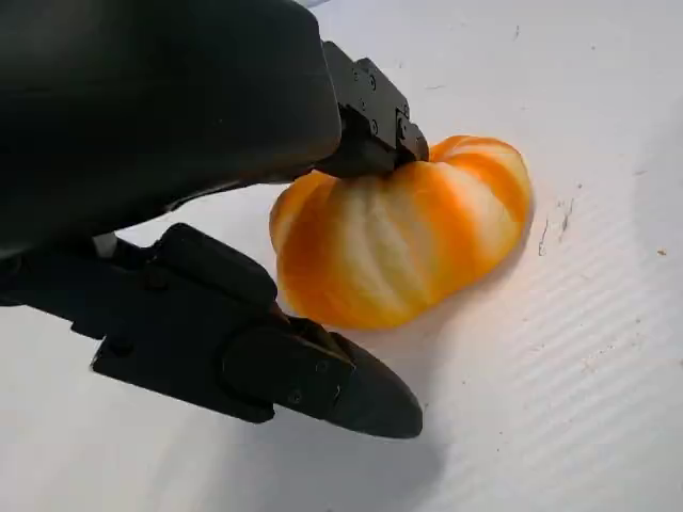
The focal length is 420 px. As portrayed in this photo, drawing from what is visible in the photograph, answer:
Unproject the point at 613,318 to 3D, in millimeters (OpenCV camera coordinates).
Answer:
(83, 19, 130)

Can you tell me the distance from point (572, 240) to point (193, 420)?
0.550ft

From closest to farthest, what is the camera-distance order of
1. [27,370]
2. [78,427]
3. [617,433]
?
[617,433] → [78,427] → [27,370]

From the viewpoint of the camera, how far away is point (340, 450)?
0.141 metres

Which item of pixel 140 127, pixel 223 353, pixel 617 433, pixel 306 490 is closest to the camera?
pixel 140 127

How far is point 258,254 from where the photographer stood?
0.231 metres

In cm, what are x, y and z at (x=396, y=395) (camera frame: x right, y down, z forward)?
(1.2, 3.4, 10.4)

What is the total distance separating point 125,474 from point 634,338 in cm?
19.9

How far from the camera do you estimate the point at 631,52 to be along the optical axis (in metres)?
0.207

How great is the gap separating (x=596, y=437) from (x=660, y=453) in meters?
0.014

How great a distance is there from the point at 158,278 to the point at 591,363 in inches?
4.74

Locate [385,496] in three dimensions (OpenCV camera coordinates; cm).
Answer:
(1.2, 7.3, 12.7)

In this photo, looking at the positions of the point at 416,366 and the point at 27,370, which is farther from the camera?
the point at 27,370

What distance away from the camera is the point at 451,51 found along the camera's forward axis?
28.0 cm

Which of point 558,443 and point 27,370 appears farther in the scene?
point 27,370

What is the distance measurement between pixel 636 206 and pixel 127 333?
0.546ft

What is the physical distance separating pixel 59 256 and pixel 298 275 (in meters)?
0.089

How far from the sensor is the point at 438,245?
0.141 meters

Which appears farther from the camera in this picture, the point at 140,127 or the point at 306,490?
the point at 306,490

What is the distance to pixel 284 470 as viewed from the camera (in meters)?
0.146

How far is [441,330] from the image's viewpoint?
0.502 feet

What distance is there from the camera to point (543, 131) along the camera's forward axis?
19.6cm

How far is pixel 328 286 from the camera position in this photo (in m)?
0.149
